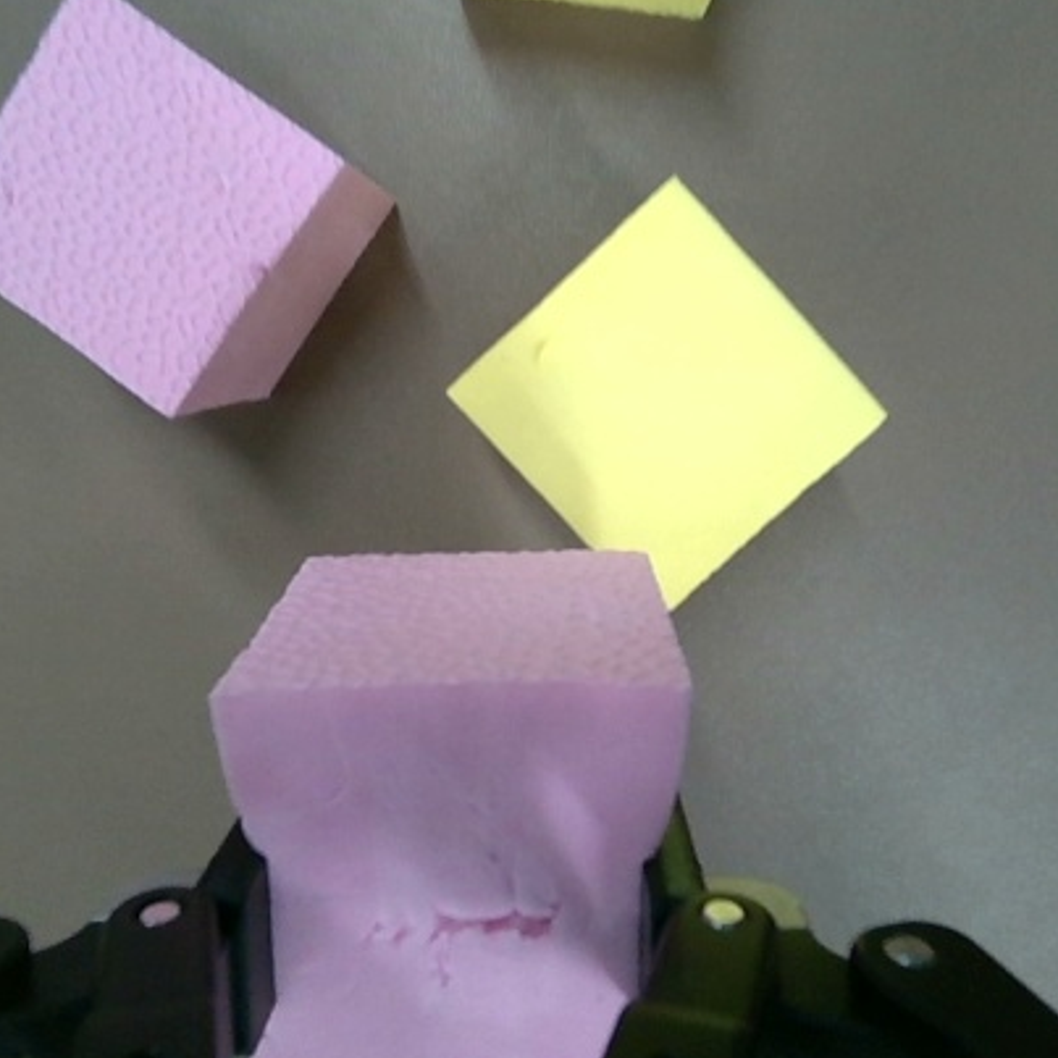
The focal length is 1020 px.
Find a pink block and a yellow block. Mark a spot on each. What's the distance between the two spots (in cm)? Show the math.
Pink block: pixel (140, 203), depth ≈ 19.3 cm
Yellow block: pixel (665, 395), depth ≈ 19.6 cm
Gap in the image plane ≈ 10.6 cm
Depth gap = 19.6 − 19.3 = 0.3 cm
Distance = √(gap in the image plane² + depth gap²) = √(10.6² + 0.3²) = 10.6 cm
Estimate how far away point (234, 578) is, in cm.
26.5
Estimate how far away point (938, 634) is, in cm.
26.2
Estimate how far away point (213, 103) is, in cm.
19.0
